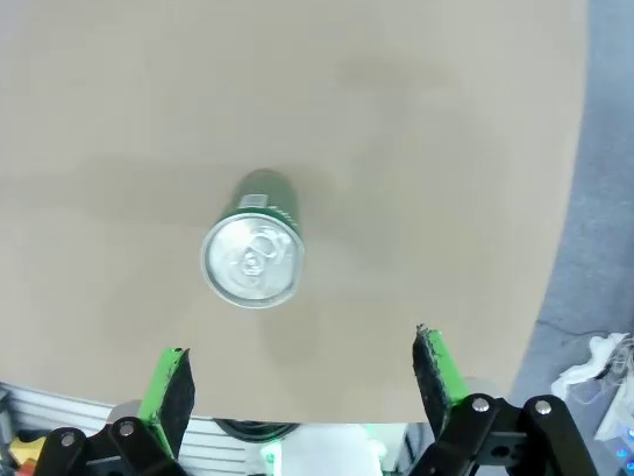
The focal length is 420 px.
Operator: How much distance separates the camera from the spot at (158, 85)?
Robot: 296 mm
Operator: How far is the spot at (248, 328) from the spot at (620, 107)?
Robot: 1649 mm
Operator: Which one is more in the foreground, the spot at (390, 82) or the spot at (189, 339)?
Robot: the spot at (390, 82)
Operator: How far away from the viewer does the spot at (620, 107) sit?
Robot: 1267 mm
